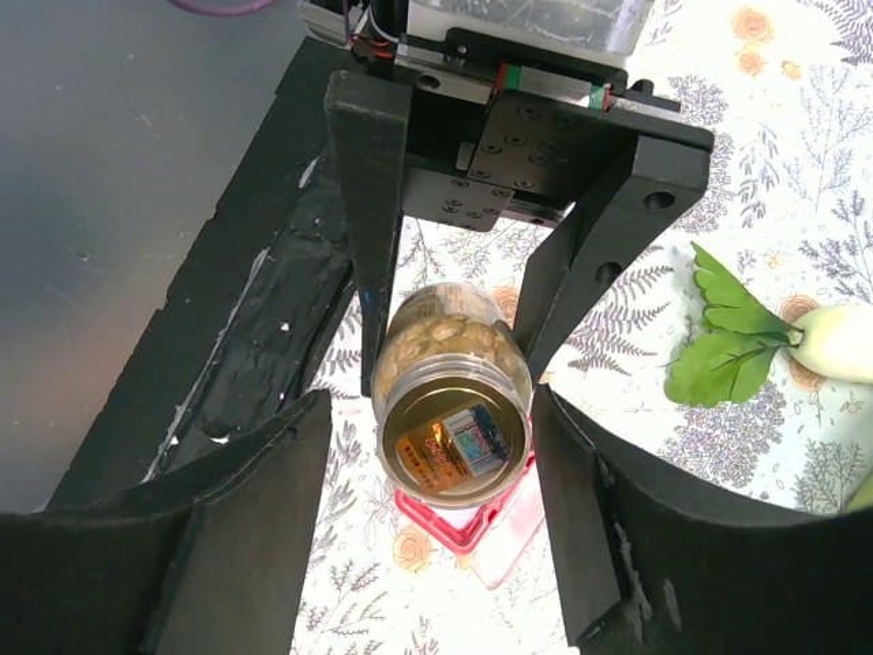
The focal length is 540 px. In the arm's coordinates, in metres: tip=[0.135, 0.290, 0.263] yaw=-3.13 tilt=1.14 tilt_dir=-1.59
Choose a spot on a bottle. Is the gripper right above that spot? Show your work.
Bottle: pixel (453, 389)
Where the gripper would land: (432, 402)
Error right in the image: about 0.005 m
Error up in the image: about 0.001 m
Image right, in the arm's axes = (cos(yaw), sin(yaw)) = (cos(-3.13), sin(-3.13)) = (-1.000, -0.012)
Image up, in the arm's axes = (-sin(yaw), cos(yaw)) = (0.012, -1.000)
Move = error right * image right + error up * image up = 0.005 * (-1.000, -0.012) + 0.001 * (0.012, -1.000) = (-0.005, -0.001) m
Target = tip + move = (0.135, 0.290) + (-0.005, -0.001) = (0.130, 0.289) m
Length of the move = sqrt((-0.005)^2 + (-0.001)^2) = 0.005 m
Lined up (within 0.02 m)? 0.005 < 0.02, so yes
